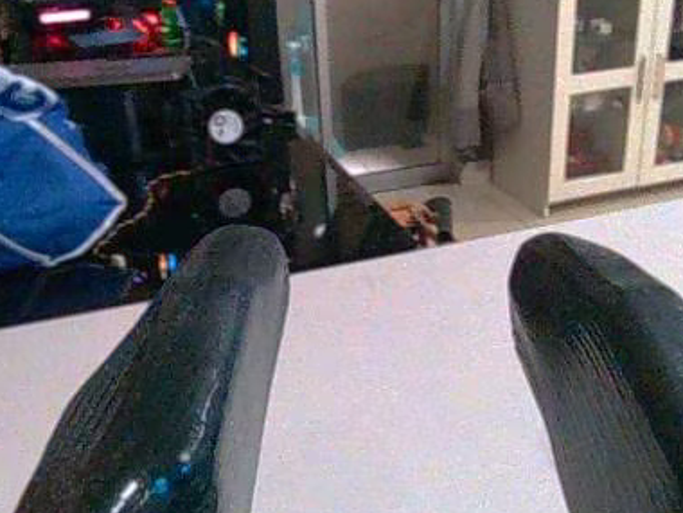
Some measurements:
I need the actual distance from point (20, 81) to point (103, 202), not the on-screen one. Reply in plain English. 17.9 cm
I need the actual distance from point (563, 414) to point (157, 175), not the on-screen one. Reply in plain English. 101.7 cm
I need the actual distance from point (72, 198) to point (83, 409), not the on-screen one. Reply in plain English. 80.4 cm
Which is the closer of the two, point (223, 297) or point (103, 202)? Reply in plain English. Point (223, 297).
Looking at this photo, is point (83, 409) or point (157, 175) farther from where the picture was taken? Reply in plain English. Point (157, 175) is farther.
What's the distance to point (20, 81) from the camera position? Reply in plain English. 85.1 cm.
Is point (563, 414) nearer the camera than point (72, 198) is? Yes
